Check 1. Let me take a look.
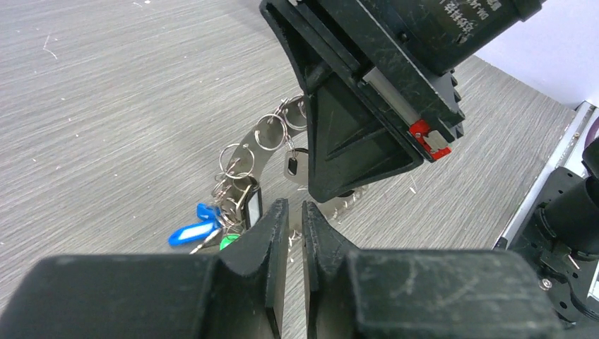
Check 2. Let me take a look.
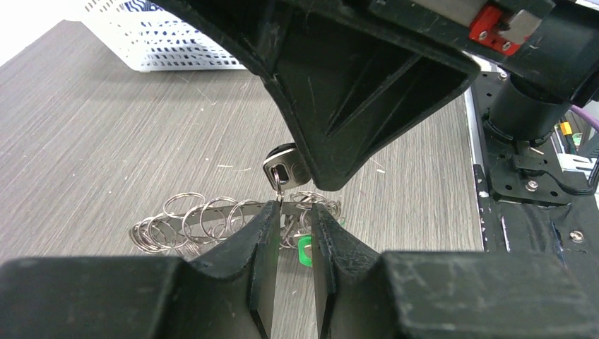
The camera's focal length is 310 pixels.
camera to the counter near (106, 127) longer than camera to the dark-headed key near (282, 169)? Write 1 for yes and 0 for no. 1
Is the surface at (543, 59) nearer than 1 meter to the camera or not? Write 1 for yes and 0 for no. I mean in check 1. 1
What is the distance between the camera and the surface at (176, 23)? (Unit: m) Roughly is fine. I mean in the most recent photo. Depth: 0.36 meters.
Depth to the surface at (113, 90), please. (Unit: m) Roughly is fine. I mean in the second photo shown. I'd say 0.43 meters.
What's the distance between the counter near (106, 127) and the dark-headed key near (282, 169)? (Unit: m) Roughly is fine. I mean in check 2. My estimate is 0.35 meters.
